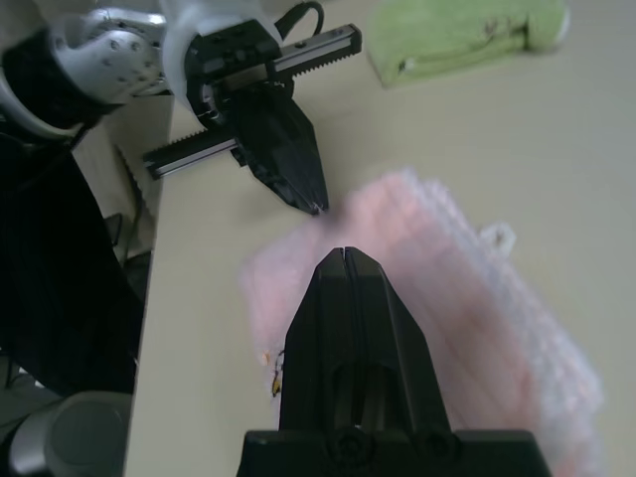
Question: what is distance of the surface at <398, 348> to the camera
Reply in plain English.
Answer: About 8.4cm from the camera.

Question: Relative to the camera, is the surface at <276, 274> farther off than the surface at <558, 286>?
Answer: yes

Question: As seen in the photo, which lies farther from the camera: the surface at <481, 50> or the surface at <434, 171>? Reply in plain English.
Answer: My answer is the surface at <481, 50>.

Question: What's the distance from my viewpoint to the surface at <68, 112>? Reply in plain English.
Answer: 30.7cm or so.

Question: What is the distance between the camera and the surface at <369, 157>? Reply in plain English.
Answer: Around 32.0cm.

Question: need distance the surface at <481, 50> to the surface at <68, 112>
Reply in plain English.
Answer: Approximately 36.0cm.

